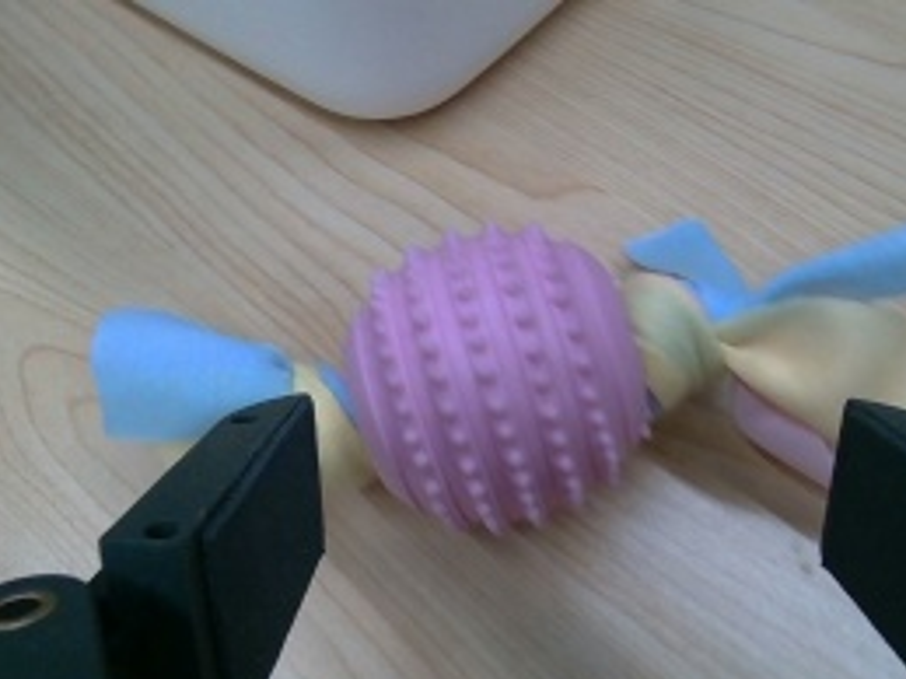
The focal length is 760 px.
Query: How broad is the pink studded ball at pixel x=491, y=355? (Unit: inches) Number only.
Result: 1.9
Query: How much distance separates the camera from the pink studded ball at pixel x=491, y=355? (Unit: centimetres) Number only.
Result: 12.2
